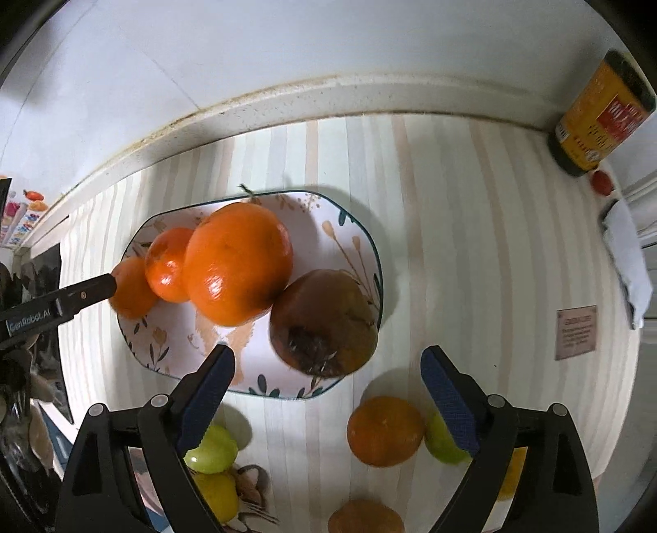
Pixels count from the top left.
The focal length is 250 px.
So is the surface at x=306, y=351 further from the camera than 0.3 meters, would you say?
no
